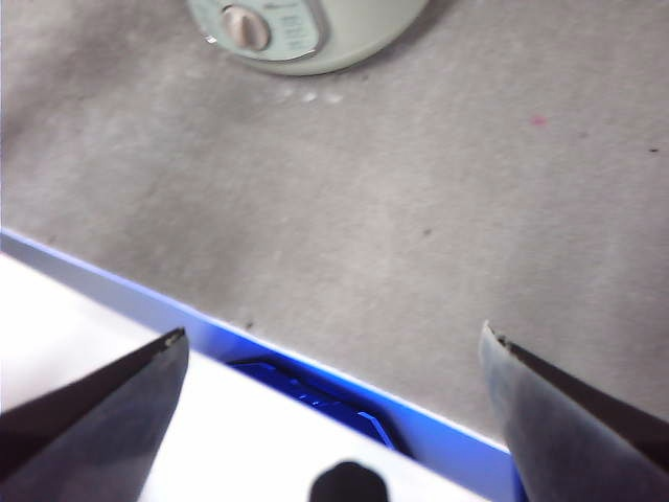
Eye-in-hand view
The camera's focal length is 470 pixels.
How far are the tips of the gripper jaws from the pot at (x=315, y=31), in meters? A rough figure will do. 0.31 meters.
